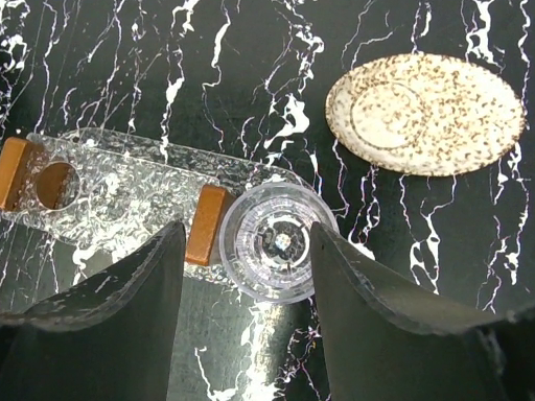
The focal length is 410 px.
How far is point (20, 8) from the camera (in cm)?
44.8
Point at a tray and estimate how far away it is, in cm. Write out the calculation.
Position in the image: (425, 114)
Opposite edges: (325, 102), (523, 127)
Apparent span = sqrt((523 - 325)**2 + (127 - 102)**2) = 200 px
Real span ~ 17.6 cm
Distance = focal length * real span / apparent span = 410 * 17.6 / 200 = 36.1 cm
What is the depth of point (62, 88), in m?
0.43
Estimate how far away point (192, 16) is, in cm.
42.4
